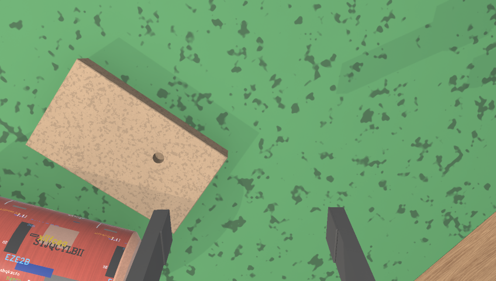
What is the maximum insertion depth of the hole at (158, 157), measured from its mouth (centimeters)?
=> about 0.9 centimeters
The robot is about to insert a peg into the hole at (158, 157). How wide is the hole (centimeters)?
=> about 0.7 centimeters
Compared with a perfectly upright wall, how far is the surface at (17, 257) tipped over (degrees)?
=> about 52 degrees
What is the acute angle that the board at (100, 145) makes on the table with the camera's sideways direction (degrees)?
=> about 35 degrees
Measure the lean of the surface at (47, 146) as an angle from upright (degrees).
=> about 90 degrees
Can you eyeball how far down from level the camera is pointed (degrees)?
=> about 77 degrees
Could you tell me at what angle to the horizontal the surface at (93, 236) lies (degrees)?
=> about 76 degrees
